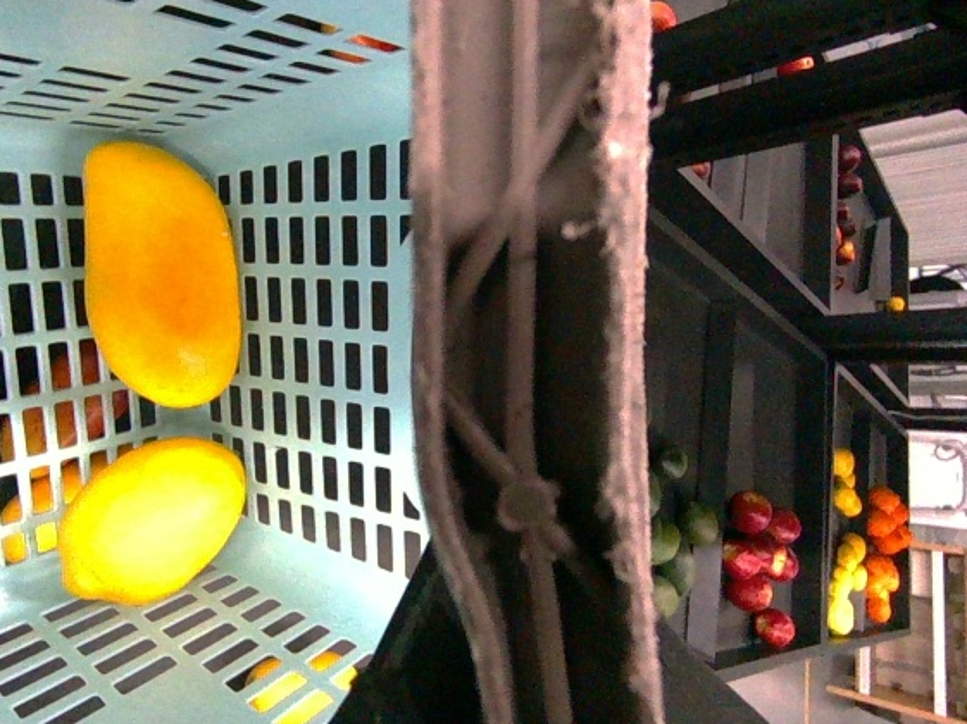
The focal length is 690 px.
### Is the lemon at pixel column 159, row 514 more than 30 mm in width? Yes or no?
Yes

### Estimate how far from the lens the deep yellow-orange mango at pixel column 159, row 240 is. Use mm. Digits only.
280

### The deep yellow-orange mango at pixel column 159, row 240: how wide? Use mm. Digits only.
61

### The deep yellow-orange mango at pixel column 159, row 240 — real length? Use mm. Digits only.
108

